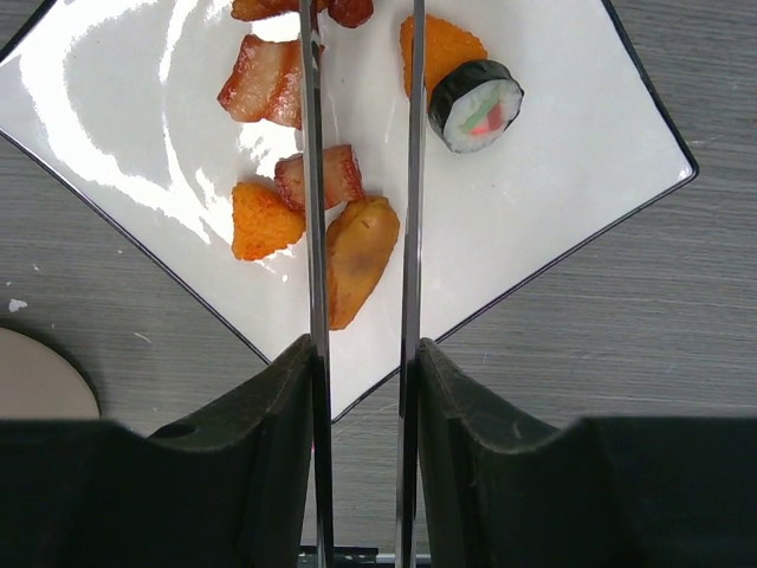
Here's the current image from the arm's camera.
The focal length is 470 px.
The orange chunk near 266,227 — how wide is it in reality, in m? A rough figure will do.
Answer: 0.03 metres
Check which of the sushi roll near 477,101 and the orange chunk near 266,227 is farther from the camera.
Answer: the orange chunk
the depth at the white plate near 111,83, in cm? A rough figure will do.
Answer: 18 centimetres
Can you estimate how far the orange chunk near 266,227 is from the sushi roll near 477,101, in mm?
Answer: 99 millimetres
